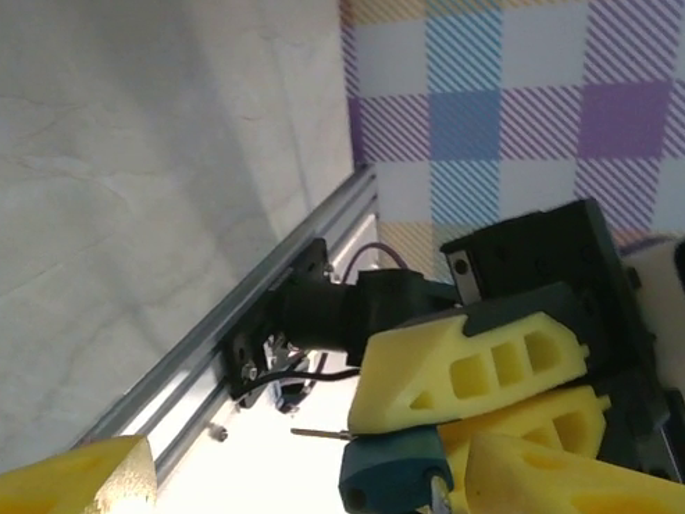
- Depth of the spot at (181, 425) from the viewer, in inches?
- 14.3 in
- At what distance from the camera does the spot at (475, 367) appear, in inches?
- 5.6 in
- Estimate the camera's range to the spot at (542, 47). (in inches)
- 24.7 in
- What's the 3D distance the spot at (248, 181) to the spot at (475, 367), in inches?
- 12.6 in
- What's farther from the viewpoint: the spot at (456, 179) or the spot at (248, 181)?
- the spot at (456, 179)
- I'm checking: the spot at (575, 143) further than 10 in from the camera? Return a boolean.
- true
